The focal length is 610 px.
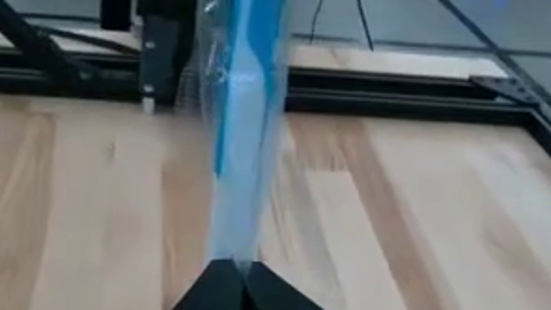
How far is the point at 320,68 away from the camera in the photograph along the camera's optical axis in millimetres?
735

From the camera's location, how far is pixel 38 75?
60.2 centimetres

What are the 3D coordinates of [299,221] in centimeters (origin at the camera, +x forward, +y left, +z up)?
(51.0, -1.8, -5.5)

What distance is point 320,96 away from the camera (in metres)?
0.672

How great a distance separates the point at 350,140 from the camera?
633 mm

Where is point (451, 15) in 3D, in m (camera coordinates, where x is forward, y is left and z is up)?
(3.713, -0.984, 0.794)

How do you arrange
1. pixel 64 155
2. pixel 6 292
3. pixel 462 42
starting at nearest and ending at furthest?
1. pixel 6 292
2. pixel 64 155
3. pixel 462 42

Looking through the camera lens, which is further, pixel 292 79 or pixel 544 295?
pixel 292 79

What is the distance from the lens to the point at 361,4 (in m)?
3.655

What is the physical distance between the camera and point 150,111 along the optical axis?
61.1 centimetres

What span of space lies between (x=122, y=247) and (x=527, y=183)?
398mm

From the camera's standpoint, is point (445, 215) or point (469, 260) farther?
point (445, 215)

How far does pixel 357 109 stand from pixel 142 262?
13.08 inches

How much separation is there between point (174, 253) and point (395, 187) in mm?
227

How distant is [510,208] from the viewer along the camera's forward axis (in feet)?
1.911

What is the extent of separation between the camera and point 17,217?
1.465ft

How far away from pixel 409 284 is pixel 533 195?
20.4 centimetres
